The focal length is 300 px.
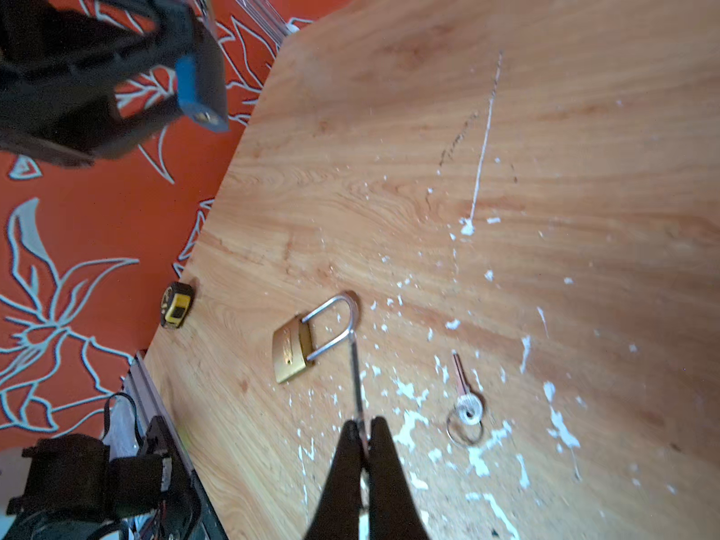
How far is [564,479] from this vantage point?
0.555 ft

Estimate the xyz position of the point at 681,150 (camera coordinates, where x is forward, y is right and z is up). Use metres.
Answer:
(0.177, 0.195, 0.067)

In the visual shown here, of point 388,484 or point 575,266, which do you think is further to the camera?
point 575,266

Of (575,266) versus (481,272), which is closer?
(575,266)

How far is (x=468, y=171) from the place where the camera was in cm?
26.7

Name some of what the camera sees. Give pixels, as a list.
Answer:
- thin blade (354, 374)

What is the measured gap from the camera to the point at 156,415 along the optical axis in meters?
0.491

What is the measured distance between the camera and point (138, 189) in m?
0.590

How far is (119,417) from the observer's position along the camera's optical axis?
1.922 ft

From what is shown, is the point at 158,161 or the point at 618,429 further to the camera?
the point at 158,161

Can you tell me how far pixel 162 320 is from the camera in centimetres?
52.0

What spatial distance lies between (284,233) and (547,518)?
37.7 centimetres

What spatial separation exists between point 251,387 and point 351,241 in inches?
8.00

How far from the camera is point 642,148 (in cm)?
18.9

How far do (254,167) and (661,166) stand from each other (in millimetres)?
551

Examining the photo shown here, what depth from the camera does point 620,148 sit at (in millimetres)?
197

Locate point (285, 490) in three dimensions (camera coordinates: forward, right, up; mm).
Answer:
(290, -70, -193)

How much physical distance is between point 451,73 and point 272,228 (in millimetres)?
299
